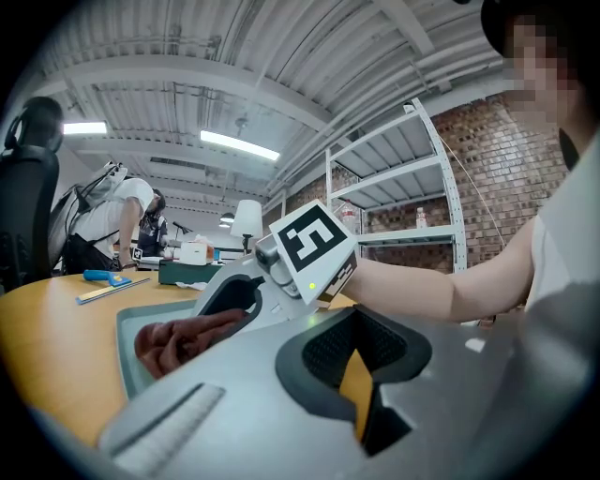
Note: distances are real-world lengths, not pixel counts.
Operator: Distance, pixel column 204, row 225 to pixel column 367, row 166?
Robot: It's about 4.66 metres.
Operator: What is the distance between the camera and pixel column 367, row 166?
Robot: I'd estimate 1.36 metres.
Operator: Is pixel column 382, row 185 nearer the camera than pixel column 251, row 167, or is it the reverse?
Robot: Pixel column 382, row 185.
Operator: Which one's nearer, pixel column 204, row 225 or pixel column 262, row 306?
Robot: Pixel column 262, row 306, by the look of it.
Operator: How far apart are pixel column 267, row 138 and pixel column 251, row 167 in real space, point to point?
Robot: That's roughly 0.88 metres.
